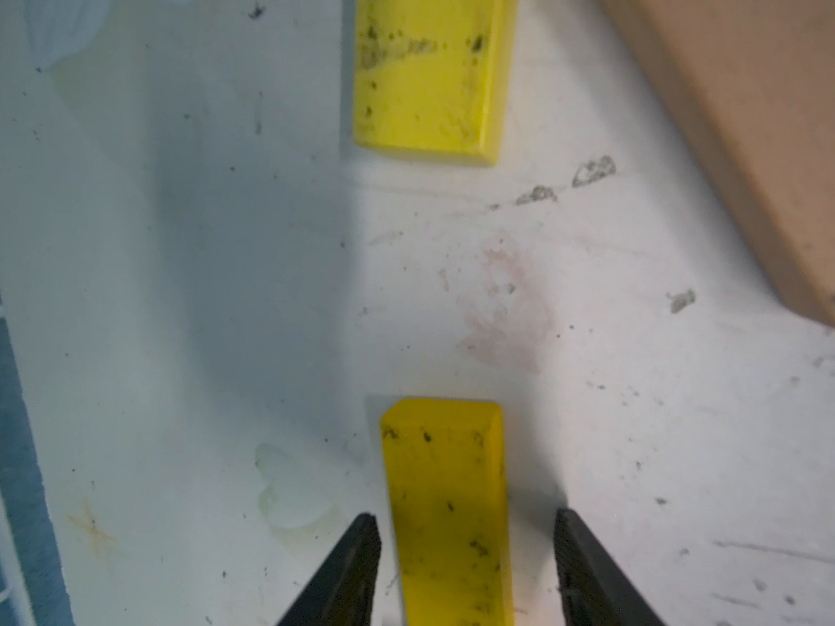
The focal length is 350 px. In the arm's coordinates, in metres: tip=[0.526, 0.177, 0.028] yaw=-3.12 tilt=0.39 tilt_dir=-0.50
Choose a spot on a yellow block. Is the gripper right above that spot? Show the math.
Yellow block: at (434, 48)
Spot straight below the gripper: (460, 525)
Offset right in the image ≈ -0.006 m
Offset up in the image ≈ 0.103 m
Image right, in the arm's axes = (cos(yaw), sin(yaw)) = (cos(-3.12), sin(-3.12)) = (-1.000, -0.022)
Image up, in the arm's axes = (-sin(yaw), cos(yaw)) = (0.022, -1.000)
Move = offset right · image right + offset up · image up = -0.006 · (-1.000, -0.022) + 0.103 · (0.022, -1.000) = (0.008, -0.103) m
Target = tip + move = (0.526, 0.177) + (0.008, -0.103) = (0.534, 0.074) m
Length of the move = √(0.008² + (-0.103)²) = 0.103 m
Lined up (within 0.02 m)? 0.103 ≥ 0.02, so no
